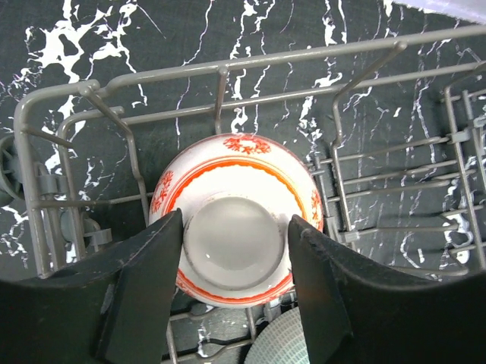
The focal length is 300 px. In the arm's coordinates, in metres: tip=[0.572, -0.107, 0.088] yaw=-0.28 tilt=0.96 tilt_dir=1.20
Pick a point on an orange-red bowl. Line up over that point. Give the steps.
Orange-red bowl: at (235, 250)
Going straight down, the gripper lands at: (233, 221)
Error right in the image ≈ -0.001 m
Error up in the image ≈ -0.013 m
Image right, in the arm's axes = (cos(yaw), sin(yaw)) = (cos(-0.28), sin(-0.28)) = (0.961, -0.276)
Image up, in the arm's axes = (-sin(yaw), cos(yaw)) = (0.276, 0.961)
Move = error right × image right + error up × image up = -0.001 × (0.961, -0.276) + (-0.013) × (0.276, 0.961) = (-0.005, -0.012) m
Goal = tip + move = (0.572, -0.107) + (-0.005, -0.012) = (0.567, -0.119) m
Length of the move = √((-0.005)² + (-0.012)²) = 0.013 m
Lined up already (within 0.02 m)? 0.013 < 0.02, so yes
